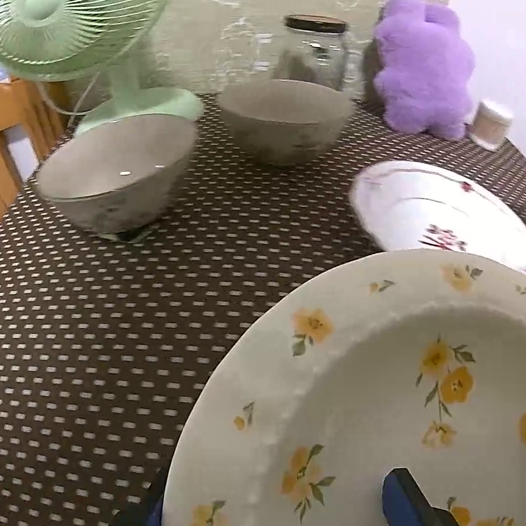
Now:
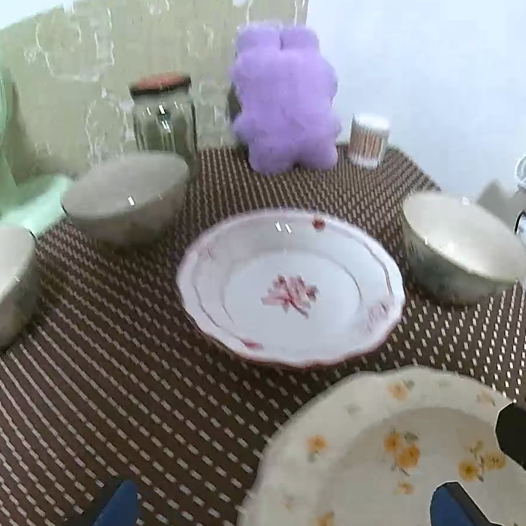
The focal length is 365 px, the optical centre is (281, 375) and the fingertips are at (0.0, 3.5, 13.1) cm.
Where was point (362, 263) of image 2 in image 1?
[505, 230]
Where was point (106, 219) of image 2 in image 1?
[276, 126]
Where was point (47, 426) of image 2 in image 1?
[201, 308]
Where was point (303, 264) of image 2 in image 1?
[453, 218]
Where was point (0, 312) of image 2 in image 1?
[150, 186]
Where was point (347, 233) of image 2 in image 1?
[492, 201]
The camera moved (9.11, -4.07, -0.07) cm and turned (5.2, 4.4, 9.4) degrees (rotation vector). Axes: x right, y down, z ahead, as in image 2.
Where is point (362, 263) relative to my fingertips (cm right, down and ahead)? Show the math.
Same point in image 1: (505, 230)
Lens distortion: too large to triangulate
Estimated depth ~ 29.6 cm
Right of the camera ~ 6.9 cm
Down from the camera ~ -9.6 cm
From the fingertips = (right, down, depth) - fingertips = (6.9, -9.6, 29.6) - (0.0, 3.5, 13.1) = (6.9, -13.1, 16.5) cm
If I closed now, would that point be between the fingertips? no
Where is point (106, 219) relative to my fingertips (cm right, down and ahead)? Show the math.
Same point in image 1: (276, 126)
Lens distortion: too large to triangulate
Estimated depth ~ 25.0 cm
Right of the camera ~ -14.1 cm
Down from the camera ~ -12.6 cm
From the fingertips = (right, down, depth) - fingertips = (-14.1, -12.6, 25.0) - (0.0, 3.5, 13.1) = (-14.1, -16.1, 11.9) cm
If I closed now, would that point be between the fingertips? no
